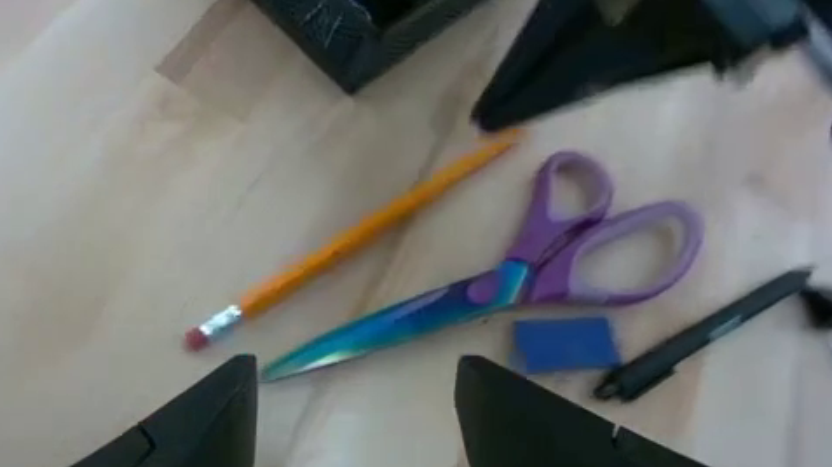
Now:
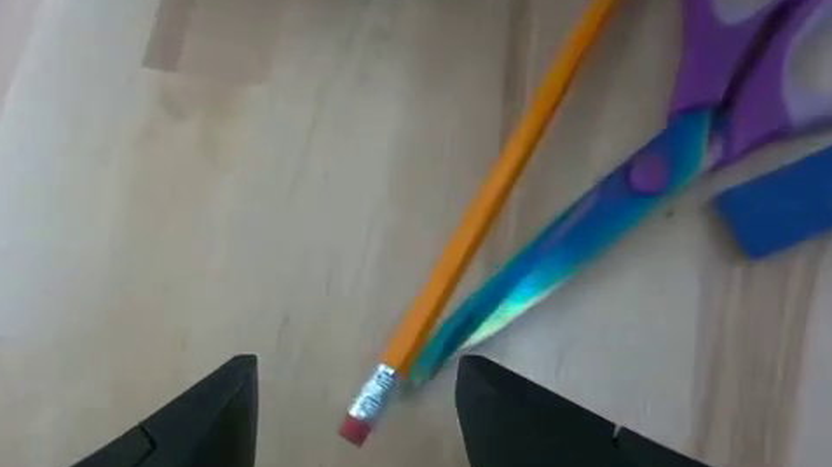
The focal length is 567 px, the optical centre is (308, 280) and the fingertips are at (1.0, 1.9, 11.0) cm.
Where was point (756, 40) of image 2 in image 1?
[566, 236]
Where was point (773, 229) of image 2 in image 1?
[543, 357]
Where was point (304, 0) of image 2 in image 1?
[293, 80]
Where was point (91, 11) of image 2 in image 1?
[128, 13]
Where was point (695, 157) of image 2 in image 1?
[509, 292]
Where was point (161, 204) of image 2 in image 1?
[128, 176]
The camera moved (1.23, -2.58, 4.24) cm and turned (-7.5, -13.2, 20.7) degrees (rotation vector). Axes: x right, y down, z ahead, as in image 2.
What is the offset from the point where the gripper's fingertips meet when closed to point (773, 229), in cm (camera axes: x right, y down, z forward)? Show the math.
Same point in image 1: (543, 357)
Lens distortion: small
Without the rotation = (543, 357) rotated by (7.5, 13.2, -20.7) degrees = (714, 163)
Parallax in y = 163 - 229 = -66 px
Pixels from centre = 163 - 280 = -117 px
Depth = (focal length * move down - pixels from centre * move ahead) / parallax = (567 * (-2.58) - (-117) * 4.24) / (-66) = (-1462.86 - (-496.08)) / (-66) = -966.78 / (-66) = 14.6 cm
Right of the camera ≈ 12.2 cm
Down from the camera ≈ -1.4 cm
From the fingertips = (right, down, depth) - fingertips = (12.2, -1.4, 14.6) - (1.0, 1.9, 11.0) = (11.2, -3.3, 3.6) cm
Would the fingertips close on that exact spot? no
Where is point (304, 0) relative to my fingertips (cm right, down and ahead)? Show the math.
Same point in image 1: (293, 80)
Lens distortion: small
Without the rotation = (293, 80) rotated by (7.5, 13.2, -20.7) degrees = (336, -12)
Parallax in x = 336 - 304 = 32 px
Pixels from centre = 336 - 308 = 28 px
Depth = (focal length * move right - pixels from centre * move ahead) / parallax = (567 * 1.23 - 28 * 4.24) / 32 = (697.41 - 118.72) / 32 = 578.69 / 32 = 18.1 cm
Right of the camera = (x - centre x) * depth / focal length = (304 - 308) * 18.1 / 567 = -0.1 cm
Down from the camera = (y - centre y) * depth / focal length = (0 - 280) * 18.1 / 567 = -8.9 cm
From the fingertips = (right, down, depth) - fingertips = (-0.1, -8.9, 18.1) - (1.0, 1.9, 11.0) = (-1.1, -10.8, 7.1) cm
Would the fingertips close on that exact spot? no
